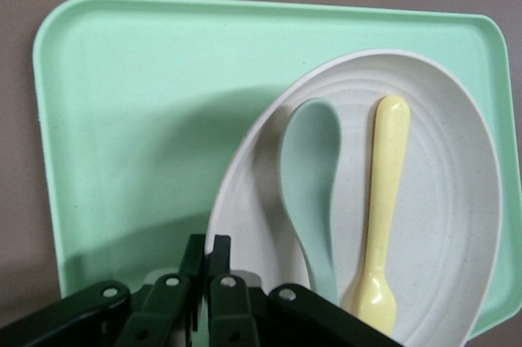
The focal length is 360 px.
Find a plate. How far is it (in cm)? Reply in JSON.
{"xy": [447, 218], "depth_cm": 22.0}
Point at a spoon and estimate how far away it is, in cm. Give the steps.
Pixel: (311, 138)
Opposite edges: (308, 268), (310, 99)
Size in the image = √((310 - 308)² + (268 - 99)²) = 169 px
True size ≈ 8.3 cm
Depth = focal length · true size / size in the image = 360 · 8.3 / 169 = 17.7 cm
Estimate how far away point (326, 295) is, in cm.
17.6
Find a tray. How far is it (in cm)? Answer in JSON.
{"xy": [153, 85], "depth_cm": 19.6}
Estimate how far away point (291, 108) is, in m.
0.172
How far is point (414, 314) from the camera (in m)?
0.212
